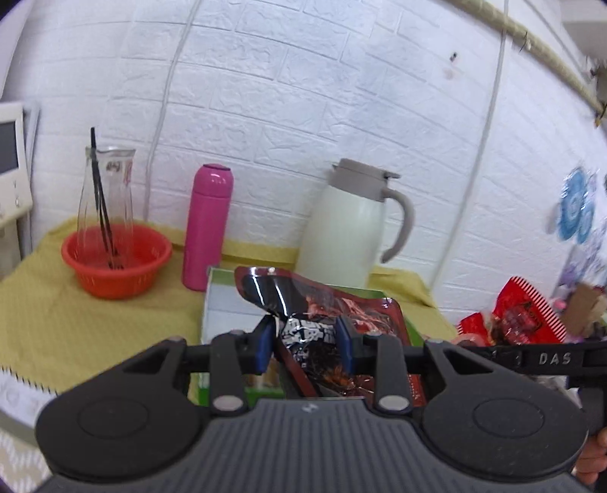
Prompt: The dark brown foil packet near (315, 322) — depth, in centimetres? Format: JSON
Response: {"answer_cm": 14.0}

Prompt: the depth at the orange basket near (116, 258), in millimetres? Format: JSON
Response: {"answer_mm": 345}

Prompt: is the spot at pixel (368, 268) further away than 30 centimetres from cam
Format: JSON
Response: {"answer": true}

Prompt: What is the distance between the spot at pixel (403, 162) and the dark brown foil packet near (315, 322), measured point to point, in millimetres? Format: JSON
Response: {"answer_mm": 474}

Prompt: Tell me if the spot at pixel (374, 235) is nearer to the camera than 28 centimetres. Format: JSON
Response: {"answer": false}

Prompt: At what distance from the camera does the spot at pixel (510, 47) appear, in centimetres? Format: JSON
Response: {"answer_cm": 44.8}

